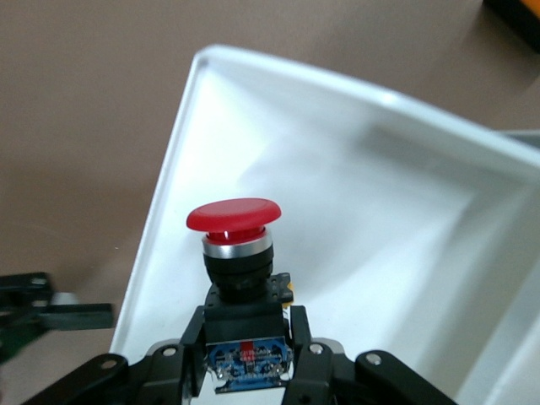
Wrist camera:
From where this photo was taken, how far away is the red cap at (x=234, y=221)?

13.2 centimeters

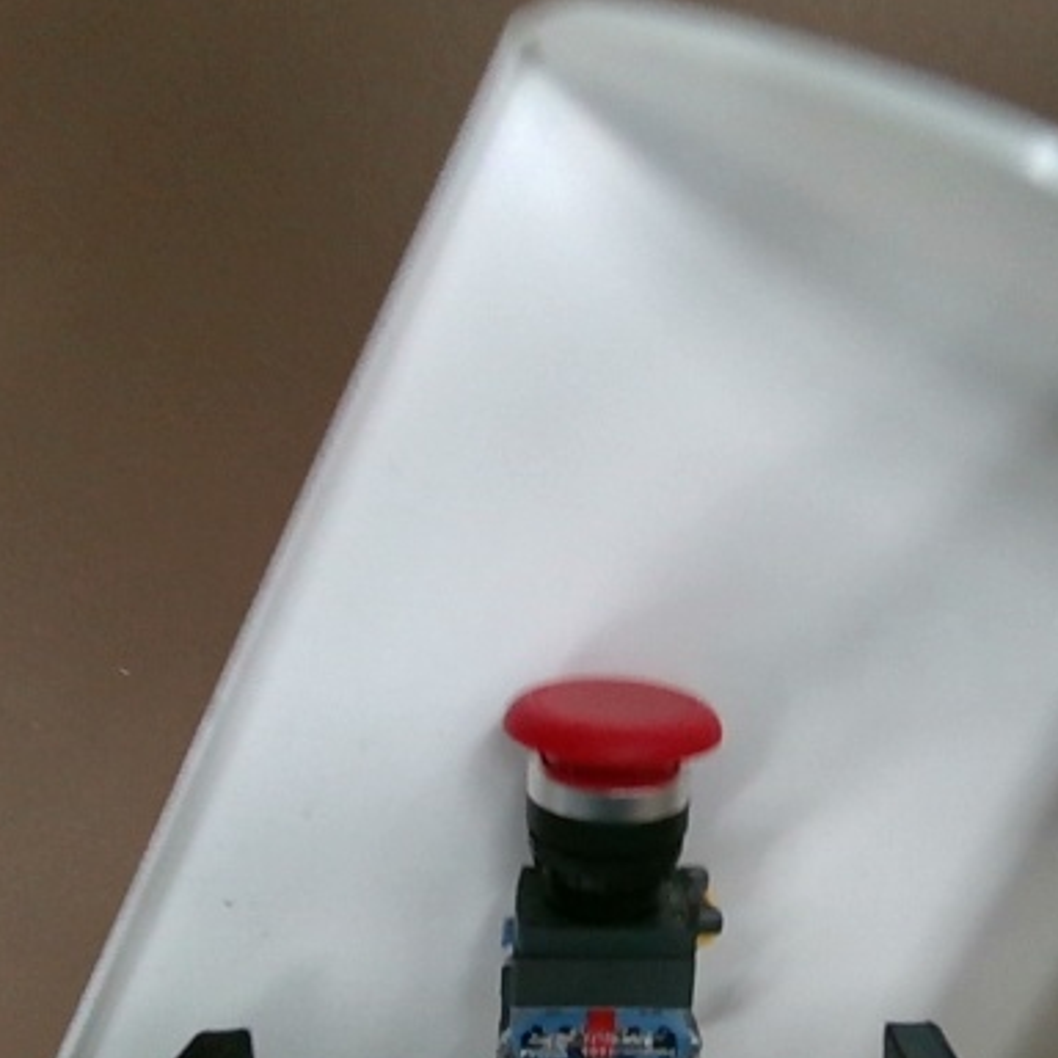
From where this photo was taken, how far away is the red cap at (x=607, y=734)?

20.1 centimeters

